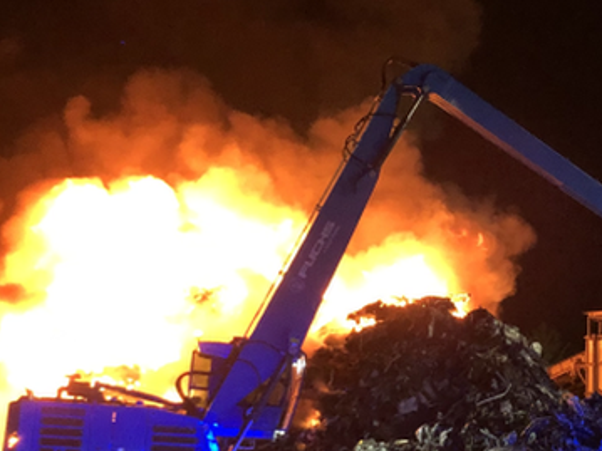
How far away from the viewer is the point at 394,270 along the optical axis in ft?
97.0

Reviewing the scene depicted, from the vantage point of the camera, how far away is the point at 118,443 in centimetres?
1429

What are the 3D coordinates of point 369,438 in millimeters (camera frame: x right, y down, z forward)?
(1161, 3566, 19262)

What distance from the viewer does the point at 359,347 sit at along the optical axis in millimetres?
21916

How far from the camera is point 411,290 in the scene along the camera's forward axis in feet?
95.8

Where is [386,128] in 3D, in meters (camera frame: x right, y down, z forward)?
(1.22, -1.37, 16.25)

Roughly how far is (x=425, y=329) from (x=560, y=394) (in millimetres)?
2974

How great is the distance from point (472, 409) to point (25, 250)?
14246 millimetres

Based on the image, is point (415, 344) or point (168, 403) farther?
point (415, 344)

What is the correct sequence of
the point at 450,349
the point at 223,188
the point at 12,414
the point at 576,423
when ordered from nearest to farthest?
the point at 12,414, the point at 576,423, the point at 450,349, the point at 223,188

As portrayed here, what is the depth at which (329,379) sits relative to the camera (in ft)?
72.2

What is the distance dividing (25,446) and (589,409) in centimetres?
847

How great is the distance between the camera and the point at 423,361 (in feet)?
65.8

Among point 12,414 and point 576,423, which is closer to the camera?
point 12,414

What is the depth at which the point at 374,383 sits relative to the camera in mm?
20488

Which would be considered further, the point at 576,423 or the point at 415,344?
the point at 415,344

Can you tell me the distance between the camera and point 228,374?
50.5 feet

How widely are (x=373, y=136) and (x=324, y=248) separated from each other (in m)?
1.73

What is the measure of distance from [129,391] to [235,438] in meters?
1.49

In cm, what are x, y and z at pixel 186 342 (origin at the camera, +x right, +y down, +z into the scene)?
(-253, 266, 2655)

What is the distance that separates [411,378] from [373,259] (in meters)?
10.0

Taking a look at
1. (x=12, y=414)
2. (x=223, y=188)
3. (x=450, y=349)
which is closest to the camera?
(x=12, y=414)

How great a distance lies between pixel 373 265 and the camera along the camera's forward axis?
29700mm
